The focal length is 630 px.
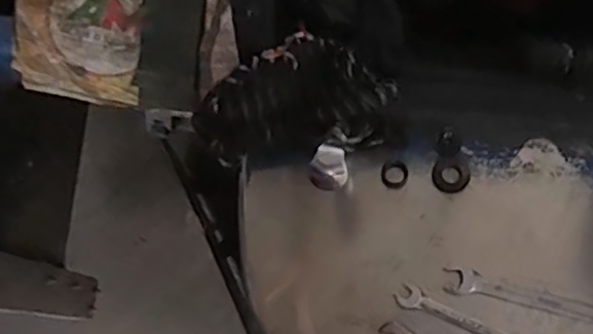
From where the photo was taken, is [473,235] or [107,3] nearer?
[473,235]

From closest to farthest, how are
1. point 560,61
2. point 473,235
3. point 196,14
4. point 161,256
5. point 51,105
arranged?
point 473,235, point 560,61, point 196,14, point 51,105, point 161,256

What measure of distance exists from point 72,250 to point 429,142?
1033 mm

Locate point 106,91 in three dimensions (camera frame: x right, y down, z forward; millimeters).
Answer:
(-244, -94, 886)

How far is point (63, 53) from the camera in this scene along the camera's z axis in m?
0.897

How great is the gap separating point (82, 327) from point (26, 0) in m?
0.657

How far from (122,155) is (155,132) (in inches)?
12.45

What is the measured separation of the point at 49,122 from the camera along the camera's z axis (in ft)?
3.342

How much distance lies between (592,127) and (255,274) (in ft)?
0.955

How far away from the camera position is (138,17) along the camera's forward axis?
2.946 ft

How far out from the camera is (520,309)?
17.55 inches

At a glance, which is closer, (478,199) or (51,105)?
(478,199)

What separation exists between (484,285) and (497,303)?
0.055 ft

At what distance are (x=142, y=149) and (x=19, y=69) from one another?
460mm

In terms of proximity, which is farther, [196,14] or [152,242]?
[152,242]

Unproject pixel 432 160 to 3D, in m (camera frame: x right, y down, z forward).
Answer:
(0.107, -0.005, 0.493)

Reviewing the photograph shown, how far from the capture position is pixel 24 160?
98.9 cm

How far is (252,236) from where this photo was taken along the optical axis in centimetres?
50.5

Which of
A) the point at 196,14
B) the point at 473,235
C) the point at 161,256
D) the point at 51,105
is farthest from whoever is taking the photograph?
the point at 161,256

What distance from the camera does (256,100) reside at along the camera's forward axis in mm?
471

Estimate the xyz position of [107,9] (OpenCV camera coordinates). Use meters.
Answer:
(-0.245, -0.204, 0.908)

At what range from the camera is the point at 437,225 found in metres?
0.478

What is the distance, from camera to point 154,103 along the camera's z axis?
2.914 ft
